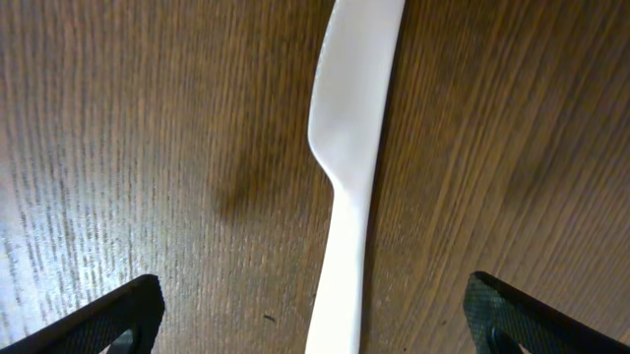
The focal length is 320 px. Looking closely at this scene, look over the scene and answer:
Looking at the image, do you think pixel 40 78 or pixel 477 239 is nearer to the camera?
pixel 40 78

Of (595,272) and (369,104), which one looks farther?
(595,272)

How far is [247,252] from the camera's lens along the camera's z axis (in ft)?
0.388

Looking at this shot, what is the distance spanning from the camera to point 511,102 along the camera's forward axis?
0.337 feet

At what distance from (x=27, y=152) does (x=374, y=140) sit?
11.1cm

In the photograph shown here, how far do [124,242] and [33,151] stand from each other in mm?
40

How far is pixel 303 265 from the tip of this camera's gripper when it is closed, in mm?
27

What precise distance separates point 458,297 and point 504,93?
8.2 cm

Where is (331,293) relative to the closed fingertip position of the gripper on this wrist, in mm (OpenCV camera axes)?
(7, 11, 28)

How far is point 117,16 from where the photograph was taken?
8.8cm

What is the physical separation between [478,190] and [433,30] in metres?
0.057

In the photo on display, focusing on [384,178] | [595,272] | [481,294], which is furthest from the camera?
[595,272]

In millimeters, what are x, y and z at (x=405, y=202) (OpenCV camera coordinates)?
(32, 9, 114)

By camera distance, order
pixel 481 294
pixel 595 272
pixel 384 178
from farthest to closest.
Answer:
pixel 595 272
pixel 384 178
pixel 481 294

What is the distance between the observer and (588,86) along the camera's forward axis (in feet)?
0.335

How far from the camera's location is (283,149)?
104mm

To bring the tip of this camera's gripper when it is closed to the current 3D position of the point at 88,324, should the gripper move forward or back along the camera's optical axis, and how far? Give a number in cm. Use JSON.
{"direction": "back", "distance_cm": 2.9}

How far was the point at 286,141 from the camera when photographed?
0.103 meters

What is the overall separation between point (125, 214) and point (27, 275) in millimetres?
48

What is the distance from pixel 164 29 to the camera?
0.294ft

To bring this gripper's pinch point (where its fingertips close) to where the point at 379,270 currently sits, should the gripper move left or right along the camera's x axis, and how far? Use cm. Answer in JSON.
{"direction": "right", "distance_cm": 2.6}

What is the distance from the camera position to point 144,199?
0.108m

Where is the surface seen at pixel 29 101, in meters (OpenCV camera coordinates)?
(-0.086, -0.023, 0.095)

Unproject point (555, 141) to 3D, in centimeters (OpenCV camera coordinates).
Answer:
(8.2, -1.3, 10.9)

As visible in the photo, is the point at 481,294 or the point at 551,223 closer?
the point at 481,294

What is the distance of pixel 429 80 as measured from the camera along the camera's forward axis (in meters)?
0.099

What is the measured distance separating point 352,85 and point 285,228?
0.055m
